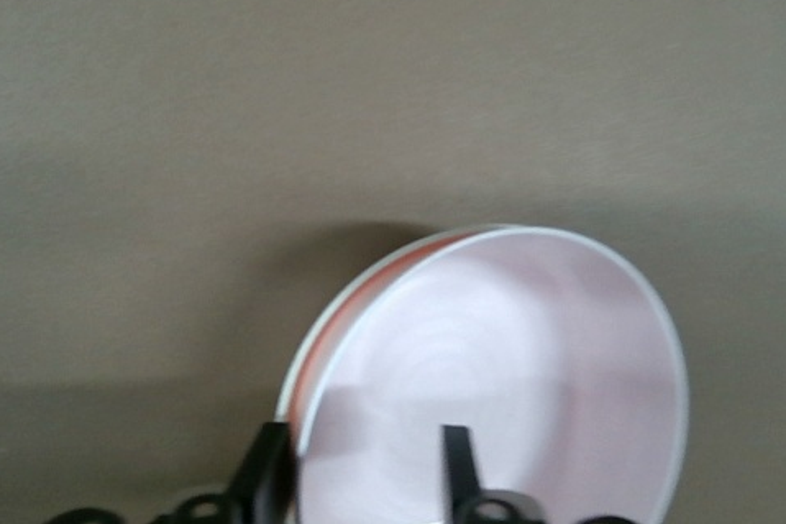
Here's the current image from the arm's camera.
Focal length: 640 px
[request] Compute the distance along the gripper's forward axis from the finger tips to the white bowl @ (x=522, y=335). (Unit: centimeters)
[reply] around 4 cm
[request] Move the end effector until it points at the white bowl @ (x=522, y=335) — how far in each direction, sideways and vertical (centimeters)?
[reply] 5 cm right, 3 cm up
